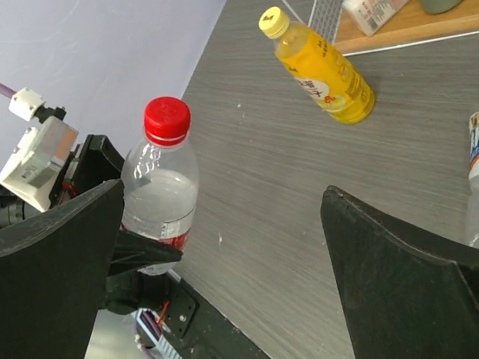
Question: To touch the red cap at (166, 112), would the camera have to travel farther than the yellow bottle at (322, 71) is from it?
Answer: no

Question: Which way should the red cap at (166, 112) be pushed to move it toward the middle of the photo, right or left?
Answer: right

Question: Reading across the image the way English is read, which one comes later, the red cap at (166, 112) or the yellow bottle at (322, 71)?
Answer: the yellow bottle

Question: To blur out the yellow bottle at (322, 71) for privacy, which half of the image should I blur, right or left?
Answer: right

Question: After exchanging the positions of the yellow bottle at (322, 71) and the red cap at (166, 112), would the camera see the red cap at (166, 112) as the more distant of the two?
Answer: yes

